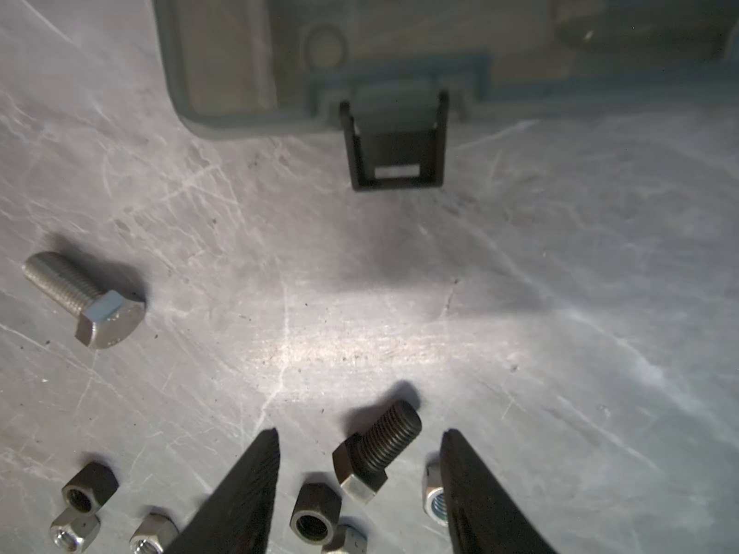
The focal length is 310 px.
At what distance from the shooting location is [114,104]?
12.1 cm

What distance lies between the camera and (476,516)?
7.0 centimetres

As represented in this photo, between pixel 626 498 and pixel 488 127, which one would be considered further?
pixel 626 498

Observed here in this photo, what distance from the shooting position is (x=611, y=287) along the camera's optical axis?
0.119m

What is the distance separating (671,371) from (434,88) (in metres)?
0.140

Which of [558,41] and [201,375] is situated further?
[201,375]

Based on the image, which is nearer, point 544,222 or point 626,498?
point 544,222

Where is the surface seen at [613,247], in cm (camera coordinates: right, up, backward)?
(8.8, 1.0, -11.5)

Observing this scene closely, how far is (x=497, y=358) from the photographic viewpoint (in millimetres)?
134

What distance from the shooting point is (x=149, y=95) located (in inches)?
4.69

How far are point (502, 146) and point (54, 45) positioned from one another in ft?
0.584

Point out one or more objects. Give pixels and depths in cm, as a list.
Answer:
- black screw (376, 456): 13.7 cm

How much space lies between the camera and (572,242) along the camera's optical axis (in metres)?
0.116

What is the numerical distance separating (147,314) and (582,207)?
0.636ft

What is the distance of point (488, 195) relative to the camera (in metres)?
0.115

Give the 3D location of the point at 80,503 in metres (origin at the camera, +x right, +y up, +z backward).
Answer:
(-0.172, -0.126, -0.182)

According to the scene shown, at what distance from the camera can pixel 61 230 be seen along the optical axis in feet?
0.467

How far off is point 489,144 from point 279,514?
20.7cm
